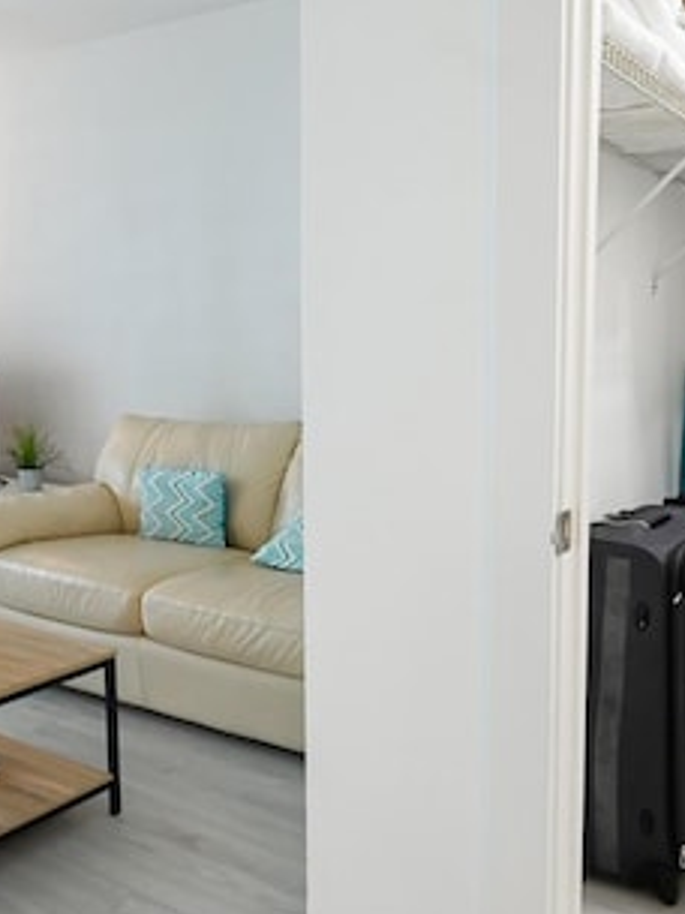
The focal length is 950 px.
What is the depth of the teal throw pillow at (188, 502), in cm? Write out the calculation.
Endpoints: (139, 506), (228, 506)
Physical span ≈ 32.5 cm
Apparent span = 228 − 139 = 89 px
Distance = focal length × physical span / apparent span = 950 × 32.5 / 89 = 346.9 cm
